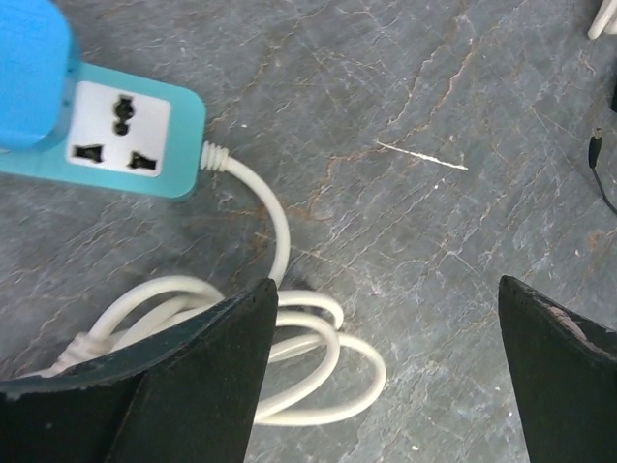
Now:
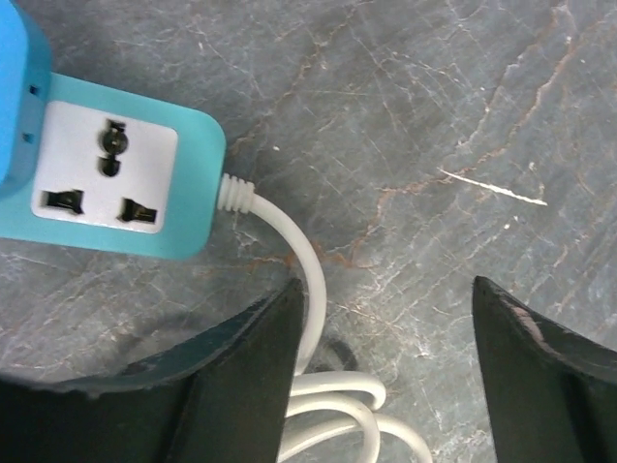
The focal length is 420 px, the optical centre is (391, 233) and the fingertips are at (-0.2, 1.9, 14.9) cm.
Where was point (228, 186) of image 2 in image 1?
[208, 150]
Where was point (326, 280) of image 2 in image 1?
[290, 229]
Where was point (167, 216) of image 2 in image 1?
[164, 164]
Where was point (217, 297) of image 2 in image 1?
[203, 243]
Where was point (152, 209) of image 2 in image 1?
[153, 159]
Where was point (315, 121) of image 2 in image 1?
[273, 105]
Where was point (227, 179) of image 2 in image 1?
[207, 145]
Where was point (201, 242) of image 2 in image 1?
[191, 186]
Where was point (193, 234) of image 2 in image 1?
[184, 179]
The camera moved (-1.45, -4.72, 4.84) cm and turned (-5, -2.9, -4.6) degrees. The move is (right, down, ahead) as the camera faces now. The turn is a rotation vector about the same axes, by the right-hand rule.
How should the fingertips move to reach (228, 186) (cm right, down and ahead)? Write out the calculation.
Match in image 1: (208, 150)
Lens distortion: small
Corrected for the turn = (208, 150) rotated by (5, 2.9, 4.6) degrees = (238, 100)
Shift in y = 100 − 186 = -86 px
Pixels from centre = 100 − 233 = -133 px
Depth = (focal length × move down − pixels from centre × move ahead) ÷ shift = (420 × (-4.72) − (-133) × 4.84) ÷ (-86) = (-1982.4 − (-643.72)) ÷ (-86) = -1338.68 ÷ (-86) = 15.6 cm
Right of the camera = (x − centre x) × depth ÷ focal length = (228 − 391) × 15.6 ÷ 420 = -6.1 cm
Down from the camera = (y − centre y) × depth ÷ focal length = (186 − 233) × 15.6 ÷ 420 = -1.7 cm
From the fingertips = (right, down, depth) − fingertips = (-6.1, -1.7, 15.6) − (-0.2, 1.9, 14.9) = (-5.9, -3.6, 0.7) cm
Would closing now pinch that exact spot? no
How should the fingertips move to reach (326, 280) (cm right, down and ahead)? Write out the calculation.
Match in image 1: (290, 229)
Lens distortion: small
Corrected for the turn = (290, 229) rotated by (5, 2.9, 4.6) degrees = (314, 185)
Shift in y = 185 − 280 = -95 px
Pixels from centre = 185 − 233 = -48 px
Depth = (focal length × move down − pixels from centre × move ahead) ÷ shift = (420 × (-4.72) − (-48) × 4.84) ÷ (-95) = (-1982.4 − (-232.32)) ÷ (-95) = -1750.08 ÷ (-95) = 18.4 cm
Right of the camera = (x − centre x) × depth ÷ focal length = (326 − 391) × 18.4 ÷ 420 = -2.8 cm
Down from the camera = (y − centre y) × depth ÷ focal length = (280 − 233) × 18.4 ÷ 420 = 2.1 cm
From the fingertips = (right, down, depth) − fingertips = (-2.8, 2.1, 18.4) − (-0.2, 1.9, 14.9) = (-2.6, 0.2, 3.5) cm
Would closing now pinch that exact spot? no
